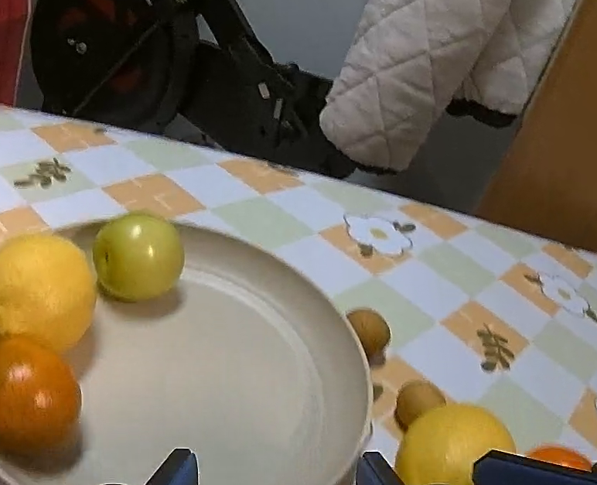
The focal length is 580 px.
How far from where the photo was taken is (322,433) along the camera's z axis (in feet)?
0.822

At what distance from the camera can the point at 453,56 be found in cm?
77.2

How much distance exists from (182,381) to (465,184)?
1.097m

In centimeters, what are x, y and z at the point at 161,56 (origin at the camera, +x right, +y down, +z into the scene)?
(-28.0, -39.5, 114.8)

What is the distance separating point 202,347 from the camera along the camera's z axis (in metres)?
0.284

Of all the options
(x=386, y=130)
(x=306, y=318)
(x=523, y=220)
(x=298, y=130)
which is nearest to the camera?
(x=306, y=318)

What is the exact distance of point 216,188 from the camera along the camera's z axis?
1.422 feet

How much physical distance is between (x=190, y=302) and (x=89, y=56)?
1083 millimetres

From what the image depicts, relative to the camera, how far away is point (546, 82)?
64.1cm

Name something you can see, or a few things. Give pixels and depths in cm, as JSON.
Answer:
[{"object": "exercise bike", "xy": [150, 29], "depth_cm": 110.8}, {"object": "beige plate", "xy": [258, 393], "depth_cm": 27.0}, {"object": "lemon", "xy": [34, 292], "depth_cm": 21.7}, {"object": "green fruit", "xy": [138, 255], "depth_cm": 27.7}, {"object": "quilted blanket", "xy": [452, 37], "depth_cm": 75.7}, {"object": "orange", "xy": [26, 397], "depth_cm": 18.9}]

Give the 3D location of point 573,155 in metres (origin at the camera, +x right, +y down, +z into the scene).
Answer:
(0.339, -0.117, 0.656)

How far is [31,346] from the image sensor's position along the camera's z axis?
204 millimetres

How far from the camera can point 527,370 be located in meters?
0.364

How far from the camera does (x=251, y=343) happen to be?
0.294 metres

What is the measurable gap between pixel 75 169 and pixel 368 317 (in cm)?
23.4

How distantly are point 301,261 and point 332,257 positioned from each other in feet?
0.084

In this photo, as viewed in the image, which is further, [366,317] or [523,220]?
[523,220]
